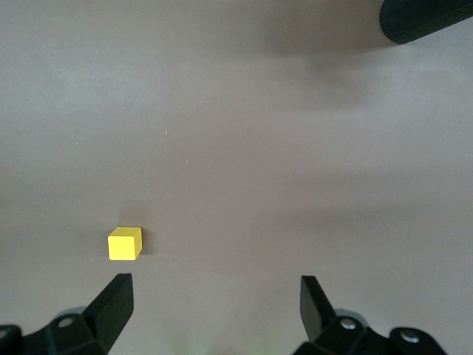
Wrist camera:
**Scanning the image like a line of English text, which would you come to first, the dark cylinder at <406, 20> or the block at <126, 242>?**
the block

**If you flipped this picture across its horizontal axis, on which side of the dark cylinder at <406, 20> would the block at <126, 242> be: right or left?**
left

